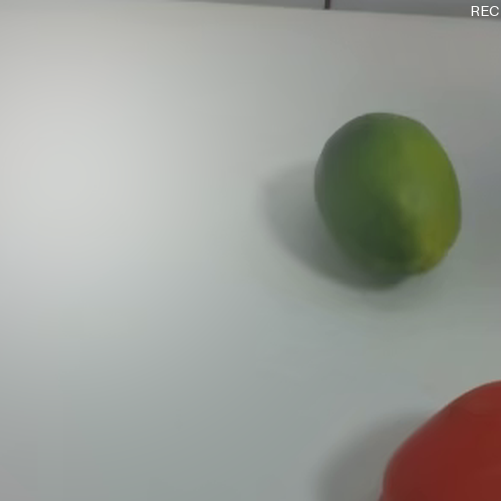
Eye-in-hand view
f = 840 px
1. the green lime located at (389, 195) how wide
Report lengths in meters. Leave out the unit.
0.075
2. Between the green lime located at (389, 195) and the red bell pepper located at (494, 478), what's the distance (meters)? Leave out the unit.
0.162
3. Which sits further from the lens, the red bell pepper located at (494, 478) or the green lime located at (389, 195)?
green lime
